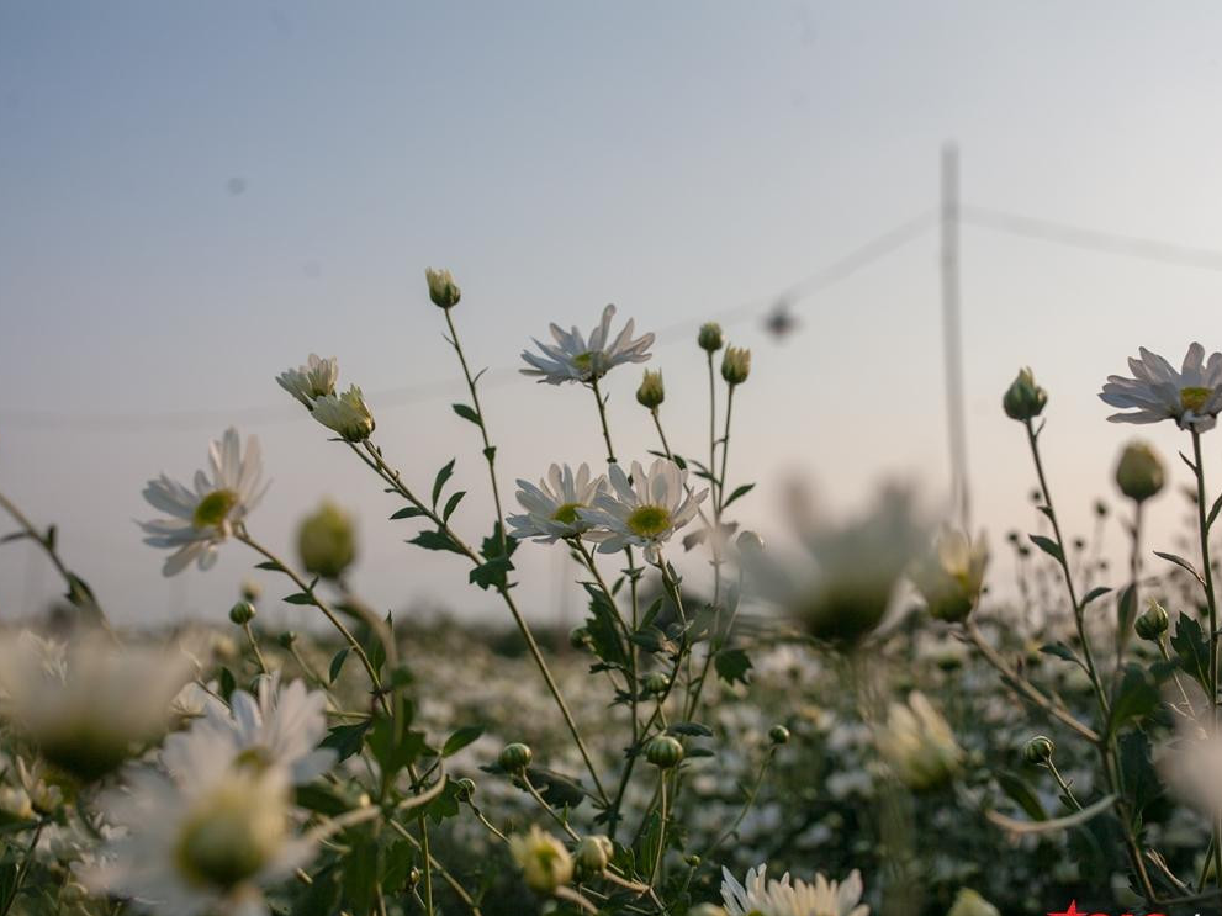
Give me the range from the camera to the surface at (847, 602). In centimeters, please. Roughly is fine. 35 cm
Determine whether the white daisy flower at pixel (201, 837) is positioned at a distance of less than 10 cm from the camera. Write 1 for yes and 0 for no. 0
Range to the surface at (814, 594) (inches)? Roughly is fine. 14 in
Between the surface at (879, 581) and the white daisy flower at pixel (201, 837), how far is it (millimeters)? 164 mm
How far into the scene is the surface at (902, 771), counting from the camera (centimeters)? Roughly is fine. 33 cm
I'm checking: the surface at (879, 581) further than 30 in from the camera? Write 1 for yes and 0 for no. 0
